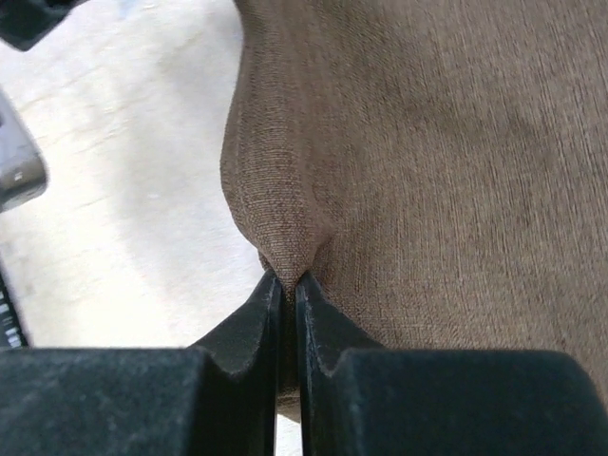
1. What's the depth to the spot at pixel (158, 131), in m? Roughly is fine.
0.22
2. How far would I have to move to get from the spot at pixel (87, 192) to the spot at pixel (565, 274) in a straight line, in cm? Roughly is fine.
24
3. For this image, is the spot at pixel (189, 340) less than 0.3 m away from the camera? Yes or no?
Yes.
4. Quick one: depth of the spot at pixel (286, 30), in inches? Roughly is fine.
6
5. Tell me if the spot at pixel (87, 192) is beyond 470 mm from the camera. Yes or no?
No.
